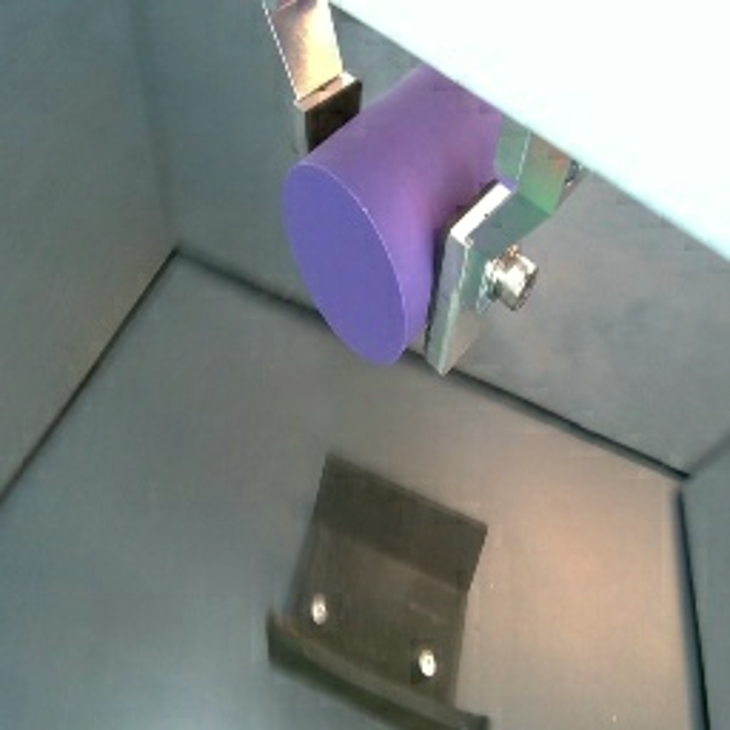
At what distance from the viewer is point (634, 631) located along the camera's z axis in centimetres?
32.7

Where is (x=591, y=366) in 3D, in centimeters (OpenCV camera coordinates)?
(20.9, -0.1, 39.5)

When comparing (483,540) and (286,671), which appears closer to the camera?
(286,671)

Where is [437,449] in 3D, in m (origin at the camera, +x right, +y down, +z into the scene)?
(0.069, 0.051, 0.377)

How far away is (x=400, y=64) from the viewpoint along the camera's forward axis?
1.304ft

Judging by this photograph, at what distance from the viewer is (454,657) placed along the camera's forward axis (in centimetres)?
29.7

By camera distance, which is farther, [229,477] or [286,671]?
[229,477]

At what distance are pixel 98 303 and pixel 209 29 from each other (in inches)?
8.58

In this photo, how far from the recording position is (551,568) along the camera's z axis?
1.117ft

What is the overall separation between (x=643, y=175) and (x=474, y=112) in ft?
0.263

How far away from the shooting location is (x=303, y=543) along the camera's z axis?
12.85 inches

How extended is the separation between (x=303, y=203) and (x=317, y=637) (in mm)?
231

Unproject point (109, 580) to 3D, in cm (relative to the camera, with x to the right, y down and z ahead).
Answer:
(-16.6, 10.7, 29.7)

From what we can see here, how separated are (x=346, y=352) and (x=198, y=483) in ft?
0.507

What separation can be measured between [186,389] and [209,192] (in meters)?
0.149

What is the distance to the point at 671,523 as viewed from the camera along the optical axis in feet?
1.223

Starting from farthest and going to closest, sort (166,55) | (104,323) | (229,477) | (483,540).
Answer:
(166,55)
(104,323)
(229,477)
(483,540)

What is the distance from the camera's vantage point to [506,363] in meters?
0.404

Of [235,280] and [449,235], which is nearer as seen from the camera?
[449,235]

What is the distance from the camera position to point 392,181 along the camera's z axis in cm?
11.8

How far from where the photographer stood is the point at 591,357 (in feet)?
1.295

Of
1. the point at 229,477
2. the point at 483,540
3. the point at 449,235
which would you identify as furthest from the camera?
the point at 229,477

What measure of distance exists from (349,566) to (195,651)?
108 mm
